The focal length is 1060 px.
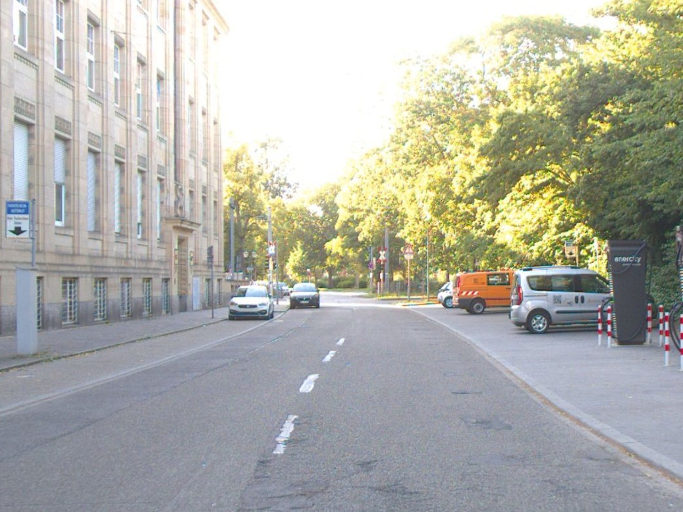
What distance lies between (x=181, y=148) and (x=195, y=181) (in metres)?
3.51

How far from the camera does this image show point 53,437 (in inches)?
460

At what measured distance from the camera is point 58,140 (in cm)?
3402

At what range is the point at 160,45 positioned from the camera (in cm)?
4707

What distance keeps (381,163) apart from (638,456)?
215ft

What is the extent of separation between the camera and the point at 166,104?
48.1 metres

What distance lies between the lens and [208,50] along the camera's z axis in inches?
2290

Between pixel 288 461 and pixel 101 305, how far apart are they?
2955 cm

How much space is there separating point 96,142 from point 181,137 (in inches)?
545

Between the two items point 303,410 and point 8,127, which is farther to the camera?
point 8,127

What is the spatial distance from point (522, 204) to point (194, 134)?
17.5 meters

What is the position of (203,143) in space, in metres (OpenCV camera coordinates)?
(-7.35, -5.73, 57.86)

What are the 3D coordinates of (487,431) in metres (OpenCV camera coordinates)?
(1.58, 1.82, 11.46)

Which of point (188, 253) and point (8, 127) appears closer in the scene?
point (8, 127)

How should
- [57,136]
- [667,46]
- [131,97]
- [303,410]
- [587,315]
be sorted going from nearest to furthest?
1. [303,410]
2. [667,46]
3. [587,315]
4. [57,136]
5. [131,97]

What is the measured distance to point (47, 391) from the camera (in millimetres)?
16881

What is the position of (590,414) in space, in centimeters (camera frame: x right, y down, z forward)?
(297, 180, 1248)

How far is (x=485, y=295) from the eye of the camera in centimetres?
5032

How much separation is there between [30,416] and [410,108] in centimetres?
5533

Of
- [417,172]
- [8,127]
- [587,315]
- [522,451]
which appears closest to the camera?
[522,451]

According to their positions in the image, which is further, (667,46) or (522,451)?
(667,46)

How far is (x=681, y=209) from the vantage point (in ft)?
91.1

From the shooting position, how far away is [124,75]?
41414 mm
